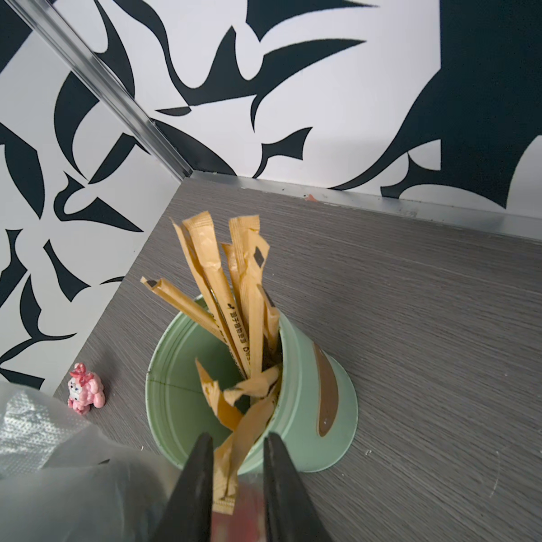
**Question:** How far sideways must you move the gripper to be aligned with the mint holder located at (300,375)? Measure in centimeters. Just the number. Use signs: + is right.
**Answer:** 3.1

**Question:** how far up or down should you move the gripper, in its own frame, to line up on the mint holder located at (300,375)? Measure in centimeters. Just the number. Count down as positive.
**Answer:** 3.9

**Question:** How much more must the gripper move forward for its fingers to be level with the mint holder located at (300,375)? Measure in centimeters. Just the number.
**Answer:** 6.9

